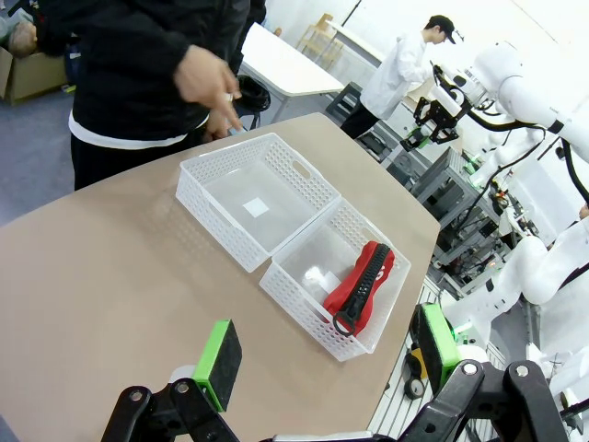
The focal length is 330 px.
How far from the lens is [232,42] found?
1.940 feet

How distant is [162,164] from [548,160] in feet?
11.095

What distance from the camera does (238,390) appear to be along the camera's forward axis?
412 millimetres

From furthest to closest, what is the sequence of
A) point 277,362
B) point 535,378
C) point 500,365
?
point 500,365
point 277,362
point 535,378

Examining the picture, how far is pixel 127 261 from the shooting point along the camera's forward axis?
17.49 inches

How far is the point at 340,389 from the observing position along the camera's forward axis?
0.493 metres

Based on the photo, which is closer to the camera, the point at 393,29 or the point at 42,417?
the point at 42,417

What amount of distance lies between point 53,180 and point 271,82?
3.981ft

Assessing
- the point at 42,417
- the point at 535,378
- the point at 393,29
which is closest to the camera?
the point at 535,378

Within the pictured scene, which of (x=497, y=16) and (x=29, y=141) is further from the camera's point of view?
(x=497, y=16)

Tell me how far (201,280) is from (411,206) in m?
0.788

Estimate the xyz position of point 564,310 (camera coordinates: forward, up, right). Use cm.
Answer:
(254.9, -86.7, 276.7)

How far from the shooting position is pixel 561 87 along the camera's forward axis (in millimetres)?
2448

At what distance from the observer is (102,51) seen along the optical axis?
431mm

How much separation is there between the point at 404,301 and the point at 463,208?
1.822 m

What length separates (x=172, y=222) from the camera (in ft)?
1.740

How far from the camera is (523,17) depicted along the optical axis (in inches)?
92.17

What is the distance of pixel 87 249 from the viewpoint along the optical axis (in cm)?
41.7

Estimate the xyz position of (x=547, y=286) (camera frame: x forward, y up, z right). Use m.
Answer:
(0.684, -0.157, 0.656)

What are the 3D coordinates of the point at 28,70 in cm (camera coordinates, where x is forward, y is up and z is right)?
(137.7, 93.4, -160.0)

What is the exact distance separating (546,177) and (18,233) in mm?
3138

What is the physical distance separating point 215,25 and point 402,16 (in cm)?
333.8

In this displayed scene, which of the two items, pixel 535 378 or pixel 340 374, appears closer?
pixel 535 378
